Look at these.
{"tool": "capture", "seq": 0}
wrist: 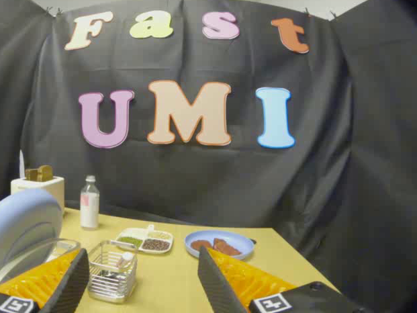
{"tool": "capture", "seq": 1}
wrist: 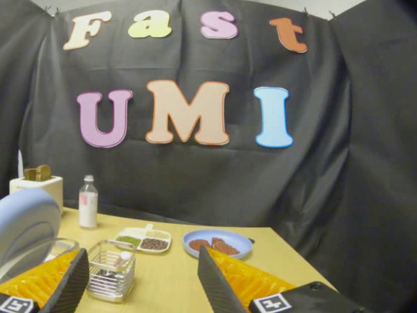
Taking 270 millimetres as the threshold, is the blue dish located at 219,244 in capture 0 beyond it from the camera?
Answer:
yep
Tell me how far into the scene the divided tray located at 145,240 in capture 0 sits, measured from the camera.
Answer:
Close to 566 millimetres.
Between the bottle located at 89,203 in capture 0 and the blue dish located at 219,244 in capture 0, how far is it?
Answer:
It comes to 428 millimetres.
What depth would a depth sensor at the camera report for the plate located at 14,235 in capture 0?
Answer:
153 millimetres.
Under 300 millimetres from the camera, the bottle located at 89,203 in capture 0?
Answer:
nope
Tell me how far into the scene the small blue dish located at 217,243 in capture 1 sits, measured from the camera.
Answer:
Around 583 millimetres.
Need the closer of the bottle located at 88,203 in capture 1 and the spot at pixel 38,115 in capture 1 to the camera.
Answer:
It looks like the bottle located at 88,203 in capture 1 is nearer.
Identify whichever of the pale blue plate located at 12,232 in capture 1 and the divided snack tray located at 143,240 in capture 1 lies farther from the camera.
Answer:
I think the divided snack tray.
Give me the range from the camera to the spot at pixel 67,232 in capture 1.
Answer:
545 millimetres.
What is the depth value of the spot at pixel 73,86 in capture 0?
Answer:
Depth: 932 millimetres.
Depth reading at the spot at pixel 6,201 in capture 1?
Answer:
It's roughly 162 millimetres from the lens.
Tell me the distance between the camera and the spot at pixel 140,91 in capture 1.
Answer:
Maybe 955 millimetres.
